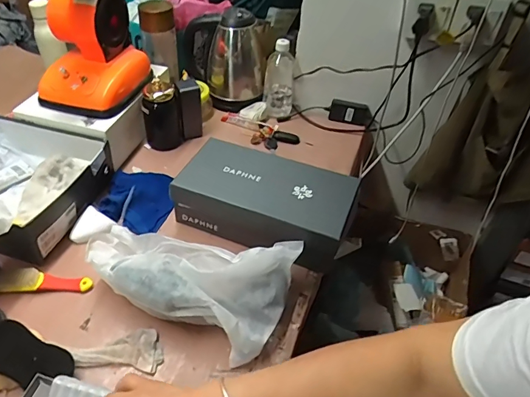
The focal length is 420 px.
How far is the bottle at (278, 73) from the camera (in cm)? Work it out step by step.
Opposite edges: (281, 38), (276, 118)
Physical span ≈ 19.5 cm
Span in pixels = √((281 - 276)² + (118 - 38)²) = 80 px
Distance = focal length · physical span / span in pixels = 420 · 19.5 / 80 = 102.4 cm
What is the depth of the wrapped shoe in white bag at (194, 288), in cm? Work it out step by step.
Opposite edges: (85, 258), (291, 276)
Physical span ≈ 32.5 cm
Span in pixels = √((291 - 85)² + (276 - 258)²) = 207 px
Distance = focal length · physical span / span in pixels = 420 · 32.5 / 207 = 65.9 cm
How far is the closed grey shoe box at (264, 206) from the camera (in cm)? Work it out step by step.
Opposite edges: (175, 176), (346, 233)
Physical span ≈ 32.7 cm
Span in pixels = √((346 - 175)² + (233 - 176)²) = 180 px
Distance = focal length · physical span / span in pixels = 420 · 32.7 / 180 = 76.3 cm
